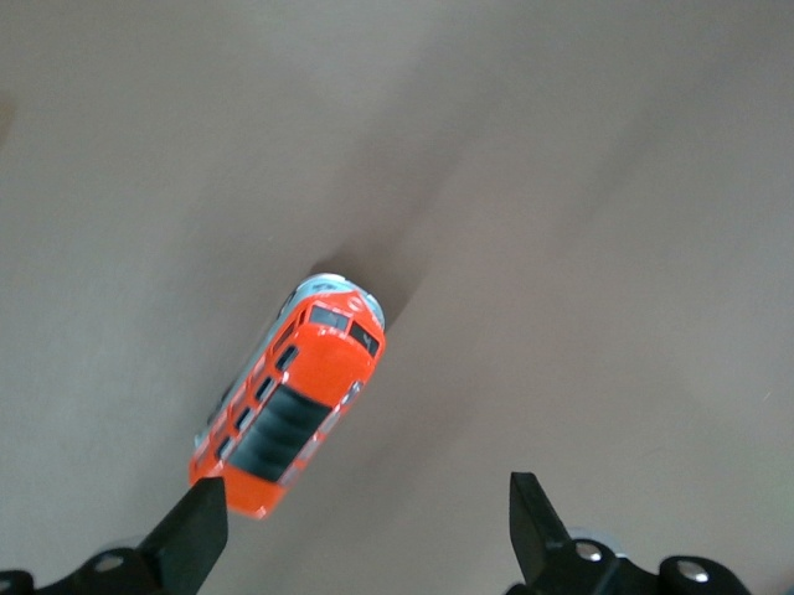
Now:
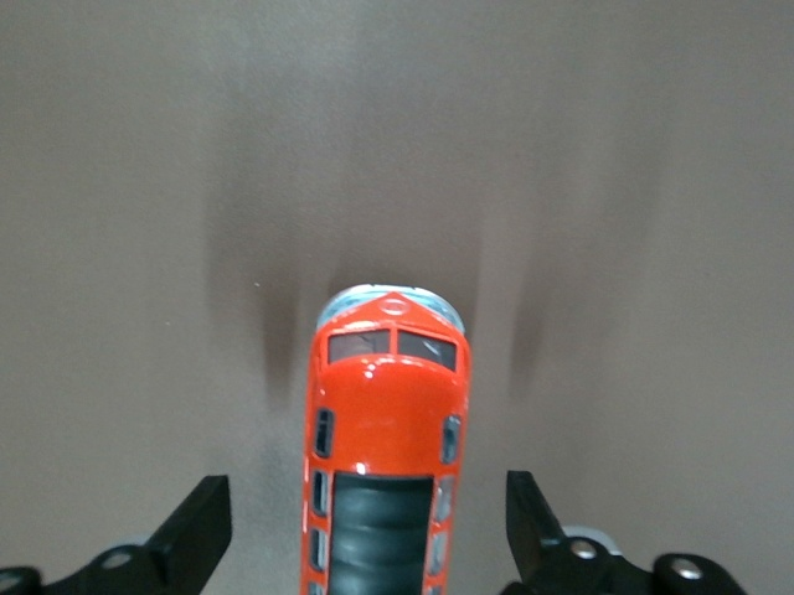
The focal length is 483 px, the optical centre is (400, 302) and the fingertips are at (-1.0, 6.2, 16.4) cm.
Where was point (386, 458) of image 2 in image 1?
[313, 388]
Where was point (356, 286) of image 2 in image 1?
[330, 273]
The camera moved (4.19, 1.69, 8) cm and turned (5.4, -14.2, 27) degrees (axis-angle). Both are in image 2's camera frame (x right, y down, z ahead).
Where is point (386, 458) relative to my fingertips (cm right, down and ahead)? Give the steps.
Same point in image 1: (313, 388)
Lens distortion: small
With the camera's turn undone = (313, 388) rotated by (-5.4, 14.2, -27) degrees = (489, 437)
Disparity in x = 489 − 386 = 103 px
Pixels from centre = 489 − 400 = 89 px
Depth = (focal length × move right − pixels from centre × move ahead) ÷ disparity = (483 × 4.19 − 89 × 8) ÷ 103 = (2023.77 − 712) ÷ 103 = 1311.77 ÷ 103 = 12.7 cm
Right of the camera = (x − centre x) × depth ÷ focal length = (386 − 400) × 12.7 ÷ 483 = -0.4 cm
Down from the camera = (y − centre y) × depth ÷ focal length = (458 − 302) × 12.7 ÷ 483 = 4.1 cm
Offset = (right, down, depth) − fingertips = (-0.4, 4.1, 12.7) − (-1.0, 6.2, 16.4) = (0.6, -2.1, -3.7) cm
Between the fingers? no
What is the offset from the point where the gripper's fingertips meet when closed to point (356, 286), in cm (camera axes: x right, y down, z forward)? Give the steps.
Same point in image 1: (330, 273)
Lens distortion: small
With the camera's turn undone = (330, 273) rotated by (-5.4, 14.2, -27) degrees = (451, 324)
Disparity in x = 451 − 356 = 95 px
Pixels from centre = 451 − 400 = 51 px
Depth = (focal length × move right − pixels from centre × move ahead) ÷ disparity = (483 × 4.19 − 51 × 8) ÷ 95 = (2023.77 − 408) ÷ 95 = 1615.77 ÷ 95 = 17.0 cm
Right of the camera = (x − centre x) × depth ÷ focal length = (356 − 400) × 17.0 ÷ 483 = -1.5 cm
Down from the camera = (y − centre y) × depth ÷ focal length = (286 − 302) × 17.0 ÷ 483 = -0.6 cm
Offset = (right, down, depth) − fingertips = (-1.5, -0.6, 17.0) − (-1.0, 6.2, 16.4) = (-0.5, -6.8, 0.6) cm
Between the fingers? no
